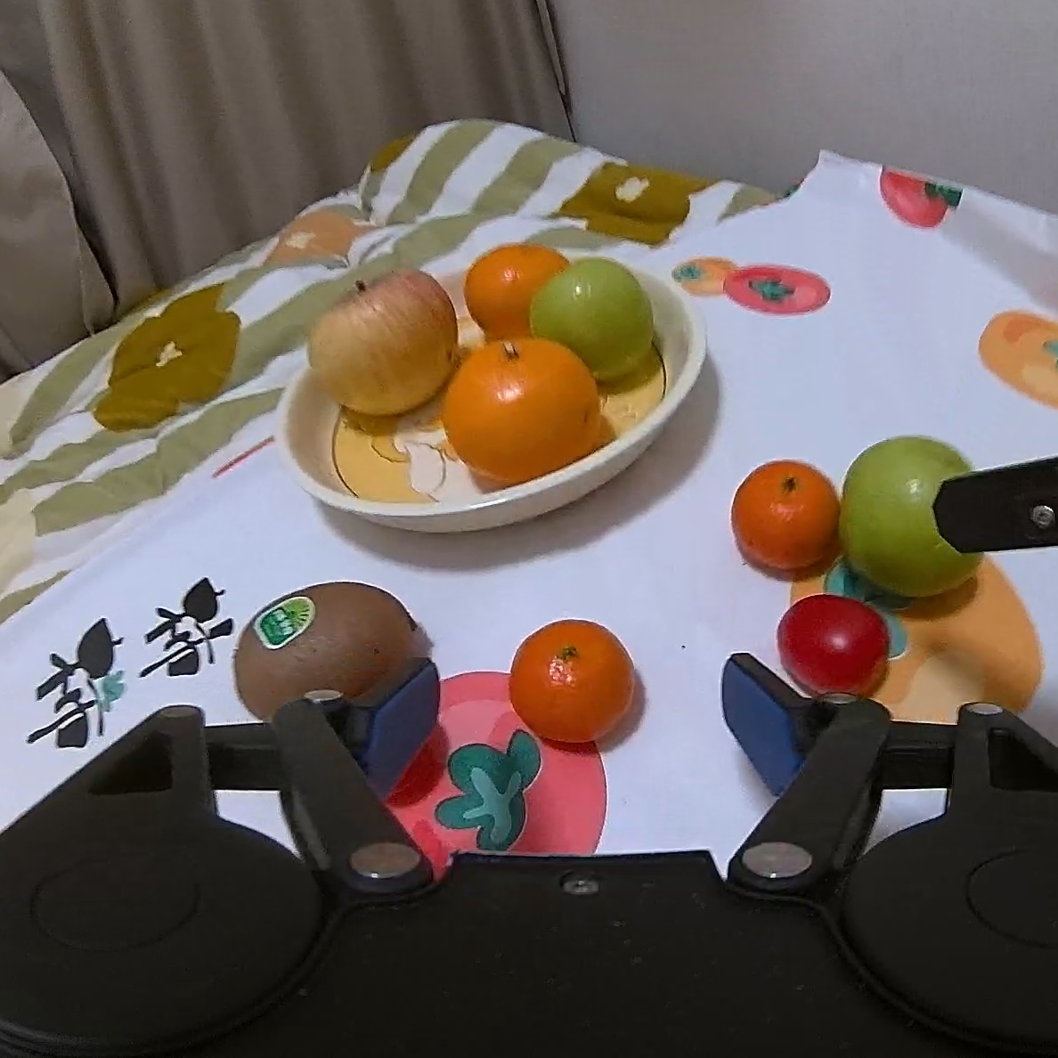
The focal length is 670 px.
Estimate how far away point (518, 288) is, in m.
0.310
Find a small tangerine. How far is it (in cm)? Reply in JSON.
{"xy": [571, 682], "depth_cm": 18.0}
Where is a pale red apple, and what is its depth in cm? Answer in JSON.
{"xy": [384, 342], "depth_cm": 27.1}
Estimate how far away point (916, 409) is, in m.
0.270
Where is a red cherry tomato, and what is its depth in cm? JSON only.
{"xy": [834, 645], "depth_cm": 18.1}
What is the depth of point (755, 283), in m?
0.360
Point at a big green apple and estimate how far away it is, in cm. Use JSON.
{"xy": [903, 516], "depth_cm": 18.3}
